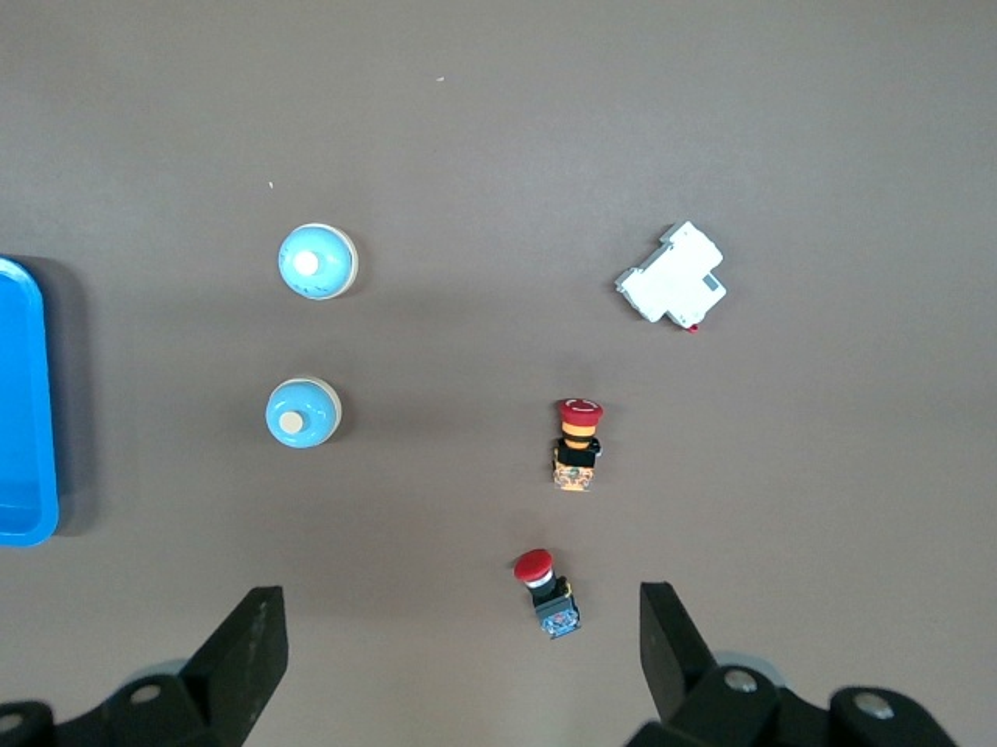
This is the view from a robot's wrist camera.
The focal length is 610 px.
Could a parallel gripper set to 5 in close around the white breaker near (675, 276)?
Yes.
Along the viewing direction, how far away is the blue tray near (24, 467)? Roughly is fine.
About 22 in.
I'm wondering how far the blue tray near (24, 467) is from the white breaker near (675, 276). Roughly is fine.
About 24 in.
